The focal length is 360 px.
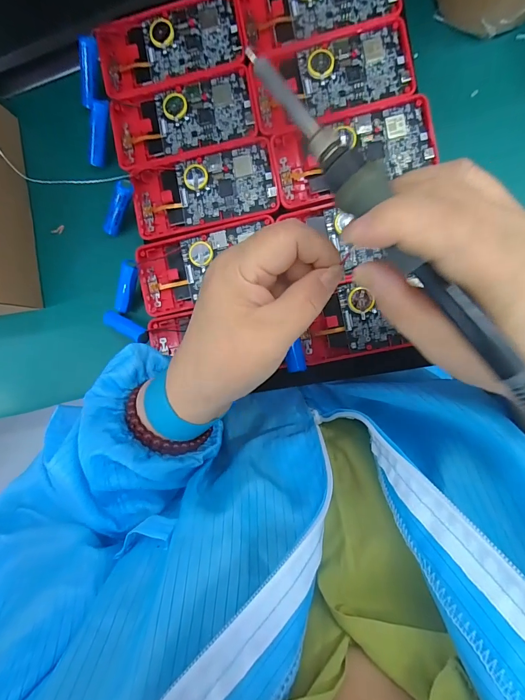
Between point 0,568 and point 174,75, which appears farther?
point 174,75

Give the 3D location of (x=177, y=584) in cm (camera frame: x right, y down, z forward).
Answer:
(-4.2, 11.5, 17.6)

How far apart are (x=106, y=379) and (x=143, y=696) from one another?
0.16m

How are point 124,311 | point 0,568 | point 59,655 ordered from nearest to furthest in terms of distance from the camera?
point 59,655 → point 0,568 → point 124,311

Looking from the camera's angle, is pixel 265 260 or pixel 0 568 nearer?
pixel 265 260

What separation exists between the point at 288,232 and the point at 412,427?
16.6 cm

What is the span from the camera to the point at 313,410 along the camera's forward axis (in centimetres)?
29.8

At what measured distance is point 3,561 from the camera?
0.24 meters

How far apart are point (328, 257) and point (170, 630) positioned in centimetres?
19.4

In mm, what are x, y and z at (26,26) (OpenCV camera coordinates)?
(-296, -406, 450)

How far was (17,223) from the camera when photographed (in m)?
0.32

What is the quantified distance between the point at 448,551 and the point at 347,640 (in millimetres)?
63

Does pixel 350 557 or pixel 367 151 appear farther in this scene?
pixel 367 151

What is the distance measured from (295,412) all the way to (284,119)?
0.806 ft

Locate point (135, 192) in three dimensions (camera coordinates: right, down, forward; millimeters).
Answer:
(-109, -135, 309)

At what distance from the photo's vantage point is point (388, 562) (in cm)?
18.8

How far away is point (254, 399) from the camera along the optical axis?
0.34 metres

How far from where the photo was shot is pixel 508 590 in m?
0.14

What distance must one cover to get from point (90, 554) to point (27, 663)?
0.05 m

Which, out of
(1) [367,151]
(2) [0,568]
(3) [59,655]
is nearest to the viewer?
(3) [59,655]

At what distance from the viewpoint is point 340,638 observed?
16.5 cm

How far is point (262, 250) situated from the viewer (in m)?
0.17

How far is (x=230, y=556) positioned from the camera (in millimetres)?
189
